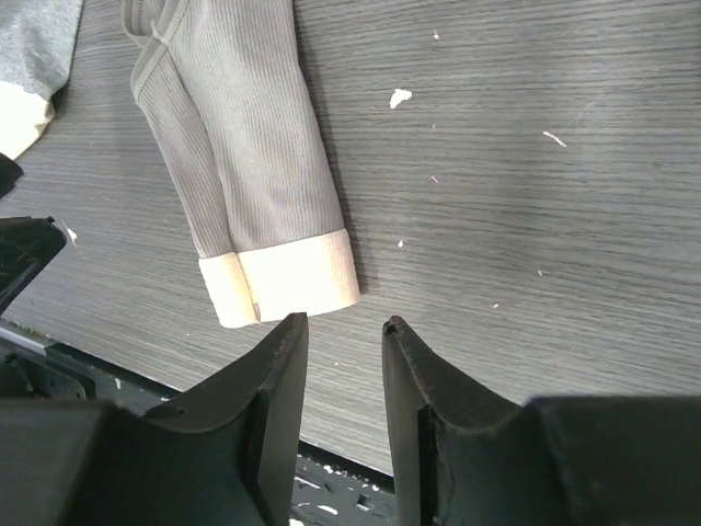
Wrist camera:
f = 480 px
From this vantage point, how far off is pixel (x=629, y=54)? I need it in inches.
6.2 inches
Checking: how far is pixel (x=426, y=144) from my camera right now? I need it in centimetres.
19.9 centimetres
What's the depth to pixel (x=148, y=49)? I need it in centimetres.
23.8 centimetres
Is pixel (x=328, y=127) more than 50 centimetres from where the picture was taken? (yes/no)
no
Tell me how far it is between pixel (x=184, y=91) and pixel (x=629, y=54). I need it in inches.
7.6 inches
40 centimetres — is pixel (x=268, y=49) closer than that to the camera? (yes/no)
yes
